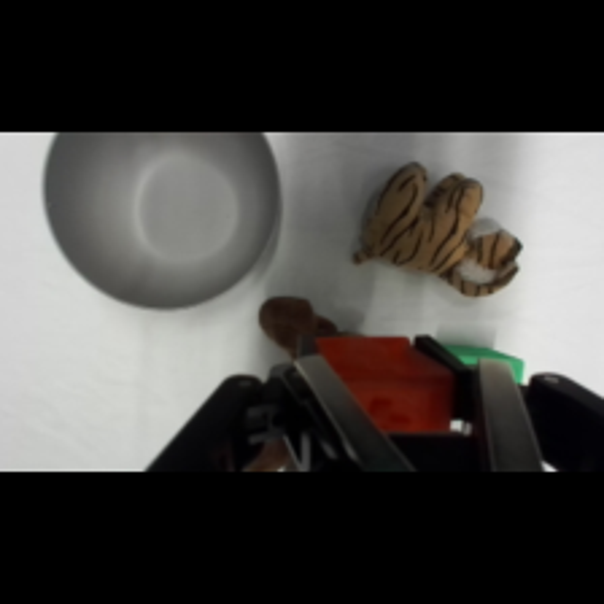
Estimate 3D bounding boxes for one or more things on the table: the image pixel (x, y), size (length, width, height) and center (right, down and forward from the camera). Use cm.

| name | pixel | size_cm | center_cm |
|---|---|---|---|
| tiger plush toy | [443, 235] | [12.1, 8.0, 7.6] | [11.5, -5.8, 27.2] |

